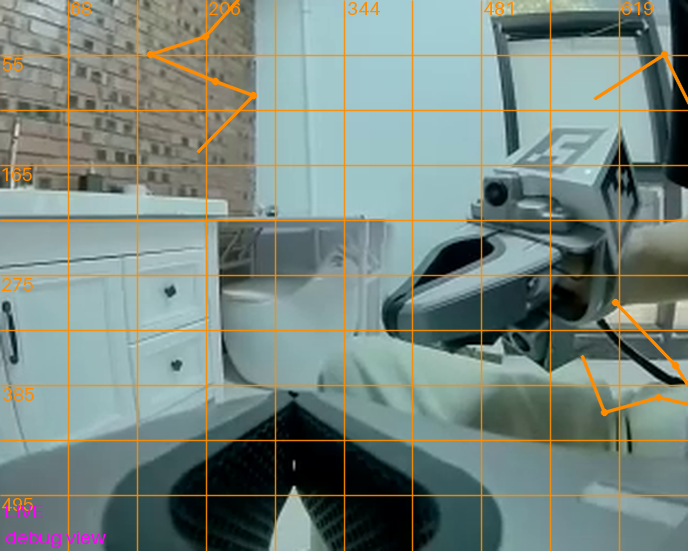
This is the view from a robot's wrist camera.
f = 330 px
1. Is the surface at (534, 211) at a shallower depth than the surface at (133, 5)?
yes
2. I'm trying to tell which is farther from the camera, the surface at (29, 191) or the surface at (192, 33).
the surface at (192, 33)
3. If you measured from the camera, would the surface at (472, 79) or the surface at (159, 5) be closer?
the surface at (159, 5)
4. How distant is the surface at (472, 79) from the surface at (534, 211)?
1667 millimeters
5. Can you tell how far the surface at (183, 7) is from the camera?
1212 millimeters
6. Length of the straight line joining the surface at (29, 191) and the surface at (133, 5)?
1193 millimeters
